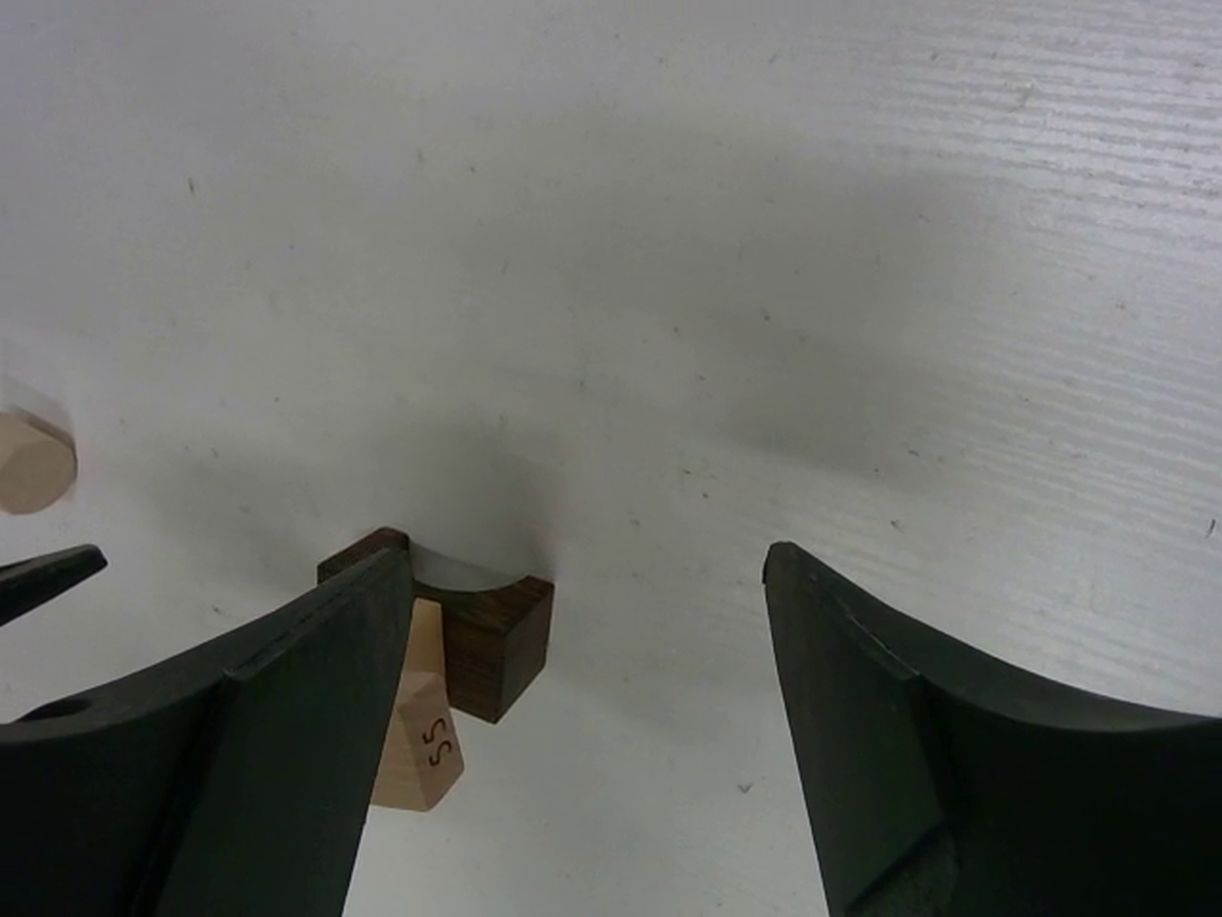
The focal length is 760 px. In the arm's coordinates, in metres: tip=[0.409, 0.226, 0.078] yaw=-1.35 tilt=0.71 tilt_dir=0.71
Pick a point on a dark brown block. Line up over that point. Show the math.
Dark brown block: pixel (499, 629)
Going straight down, the gripper lands at: (666, 493)
Error right in the image ≈ -0.035 m
Error up in the image ≈ -0.033 m
Image right, in the arm's axes = (cos(yaw), sin(yaw)) = (cos(-1.35), sin(-1.35)) = (0.219, -0.976)
Image up, in the arm's axes = (-sin(yaw), cos(yaw)) = (0.976, 0.219)
Move = error right × image right + error up × image up = -0.035 × (0.219, -0.976) + (-0.033) × (0.976, 0.219) = (-0.040, 0.027) m
Goal = tip + move = (0.409, 0.226) + (-0.040, 0.027) = (0.369, 0.253) m
Distance to move = √((-0.040)² + 0.027²) = 0.048 m
Lined up already (within 0.02 m)? 0.048 ≥ 0.02, so no
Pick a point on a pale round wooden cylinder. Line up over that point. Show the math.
Pale round wooden cylinder: pixel (35, 459)
Going straight down, the gripper lands at: (666, 493)
Error right in the image ≈ -0.229 m
Error up in the image ≈ -0.008 m (measured in the arm's xy plane; from this camera angle, the point appears above the landing spot)
Image right, in the arm's axes = (cos(yaw), sin(yaw)) = (cos(-1.35), sin(-1.35)) = (0.219, -0.976)
Image up, in the arm's axes = (-sin(yaw), cos(yaw)) = (0.976, 0.219)
Move = error right × image right + error up × image up = -0.229 × (0.219, -0.976) + (-0.008) × (0.976, 0.219) = (-0.058, 0.222) m
Goal = tip + move = (0.409, 0.226) + (-0.058, 0.222) = (0.351, 0.448) m
Distance to move = √((-0.058)² + 0.222²) = 0.229 m
Lined up already (within 0.02 m)? 0.229 ≥ 0.02, so no
